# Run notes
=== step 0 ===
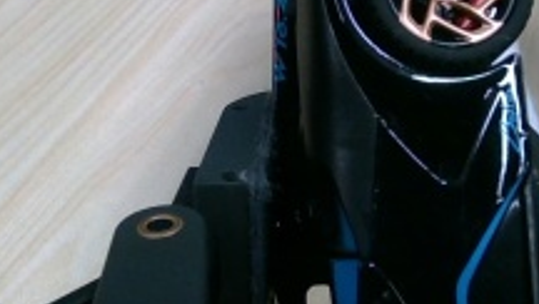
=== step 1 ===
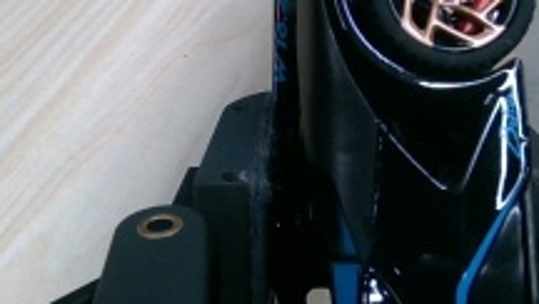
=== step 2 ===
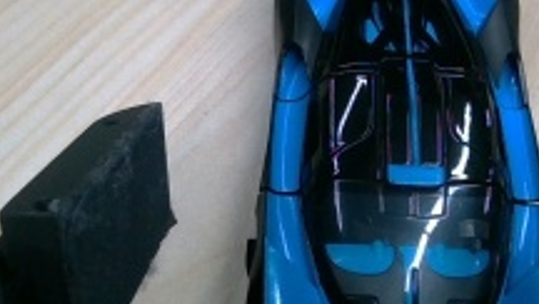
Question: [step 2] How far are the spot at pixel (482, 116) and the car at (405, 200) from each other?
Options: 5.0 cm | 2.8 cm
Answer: 2.8 cm

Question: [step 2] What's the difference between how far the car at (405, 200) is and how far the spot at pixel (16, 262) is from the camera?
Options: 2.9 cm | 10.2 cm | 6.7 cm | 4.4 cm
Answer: 4.4 cm

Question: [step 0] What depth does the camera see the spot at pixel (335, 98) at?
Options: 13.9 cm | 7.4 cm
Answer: 7.4 cm

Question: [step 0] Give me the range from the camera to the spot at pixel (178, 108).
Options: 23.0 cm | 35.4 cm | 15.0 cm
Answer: 23.0 cm

